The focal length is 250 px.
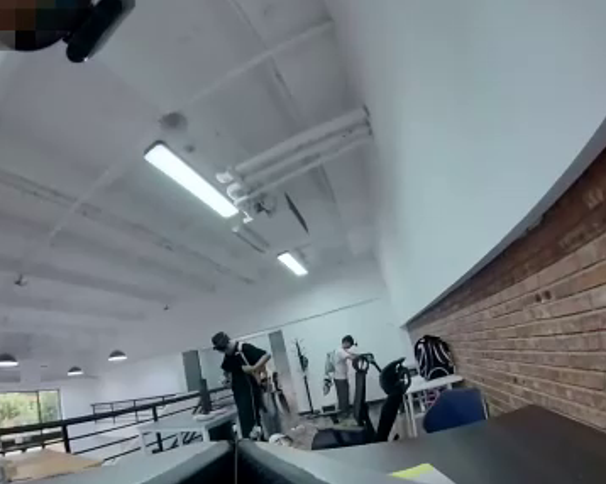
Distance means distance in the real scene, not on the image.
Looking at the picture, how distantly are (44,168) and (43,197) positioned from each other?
0.354 meters

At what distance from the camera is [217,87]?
72.17 inches

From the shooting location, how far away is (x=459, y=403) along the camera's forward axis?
134.7cm

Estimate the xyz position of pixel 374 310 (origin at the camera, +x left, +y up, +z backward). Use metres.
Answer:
(-1.594, -1.416, -5.511)

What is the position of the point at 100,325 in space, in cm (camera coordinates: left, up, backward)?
(478.7, -177.3, -465.1)

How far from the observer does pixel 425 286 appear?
2277mm

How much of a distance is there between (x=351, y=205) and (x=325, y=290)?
244.7 cm

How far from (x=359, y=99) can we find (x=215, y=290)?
5273mm

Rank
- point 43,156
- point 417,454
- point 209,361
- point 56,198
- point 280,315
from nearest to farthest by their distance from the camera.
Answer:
point 417,454 → point 43,156 → point 56,198 → point 209,361 → point 280,315

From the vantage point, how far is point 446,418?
1.351 m

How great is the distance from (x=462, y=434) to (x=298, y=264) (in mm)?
4024

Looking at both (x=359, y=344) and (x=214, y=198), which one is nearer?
(x=214, y=198)

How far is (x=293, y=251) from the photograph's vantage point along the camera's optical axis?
4.475 m

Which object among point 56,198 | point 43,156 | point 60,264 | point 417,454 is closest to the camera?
point 417,454

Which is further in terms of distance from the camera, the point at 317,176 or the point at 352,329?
the point at 352,329

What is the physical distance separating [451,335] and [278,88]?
103.58 inches

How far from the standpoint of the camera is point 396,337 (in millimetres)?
5193

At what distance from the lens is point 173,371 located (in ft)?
15.107

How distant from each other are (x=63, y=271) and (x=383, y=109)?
5.150 m

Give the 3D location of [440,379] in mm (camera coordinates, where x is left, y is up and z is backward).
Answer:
(-1367, -1191, -2139)

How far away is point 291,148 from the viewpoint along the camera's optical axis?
2214 millimetres

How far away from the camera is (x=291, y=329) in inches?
226.07
